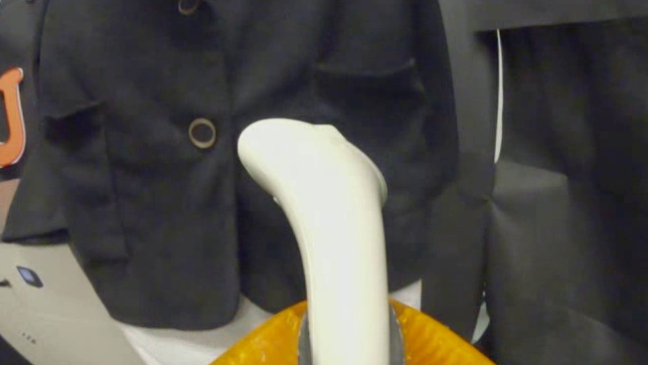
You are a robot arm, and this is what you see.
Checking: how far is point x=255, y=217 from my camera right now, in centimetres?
26.9 centimeters.
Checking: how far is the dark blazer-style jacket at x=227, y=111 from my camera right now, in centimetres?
24.1 centimeters.
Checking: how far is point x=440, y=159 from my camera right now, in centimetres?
32.6 centimeters.
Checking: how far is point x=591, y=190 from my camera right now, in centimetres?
52.3 centimeters.
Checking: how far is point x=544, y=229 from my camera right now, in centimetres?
66.9 centimeters.
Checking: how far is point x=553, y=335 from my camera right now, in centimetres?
61.7 centimeters.
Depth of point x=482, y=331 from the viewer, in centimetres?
91.9 centimeters.
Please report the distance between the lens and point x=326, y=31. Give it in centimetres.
23.4 centimeters.
